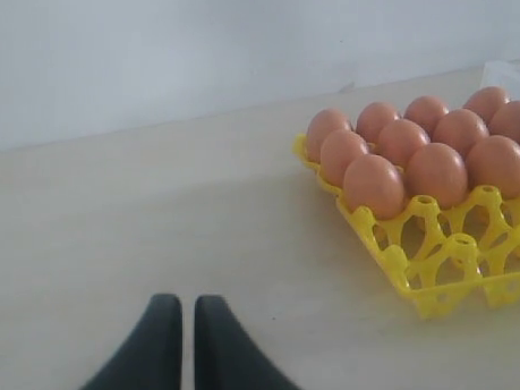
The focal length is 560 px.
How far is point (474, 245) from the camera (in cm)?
28.2
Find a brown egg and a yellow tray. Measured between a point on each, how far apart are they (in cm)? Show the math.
Brown egg: at (497, 163), depth ≈ 33.2 cm
Yellow tray: at (493, 245), depth ≈ 31.8 cm
Offset across the image ≈ 4.8 cm
Depth offset = 33.2 − 31.8 = 1.4 cm
Straight-line distance = √(offset across the image² + depth offset²) = √(4.8² + 1.4²) = 5.0 cm
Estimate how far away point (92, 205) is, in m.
0.422
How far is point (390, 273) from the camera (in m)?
0.287
